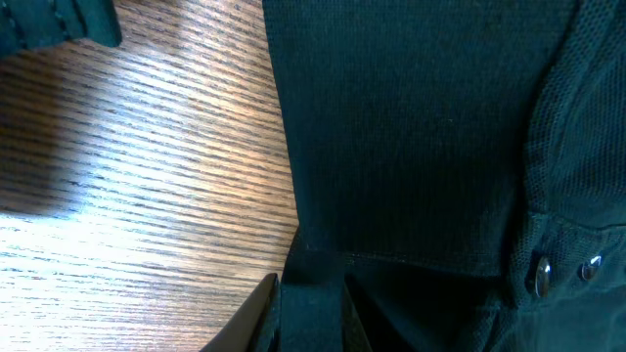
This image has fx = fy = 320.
Should you shift left or right to be lined up with the dark garment located at (453, 98)? Reply in plain English.

Relative to the gripper, the dark garment located at (453, 98) is on the right.

Looking at the wrist camera feed, what's the up/down separation between the dark garment located at (453, 98) and the gripper's pointing line? Report lengths in inches. Roughly is fine. Reply in plain English.

The up/down offset of the dark garment located at (453, 98) from the tool axis, in the gripper's own frame, is 2 inches up.

How far off is the dark garment located at (453, 98) from whoever took this picture? Report lengths in inches. Roughly is fine. Reply in plain English.

The z-distance from the camera to the dark garment located at (453, 98) is 3 inches.

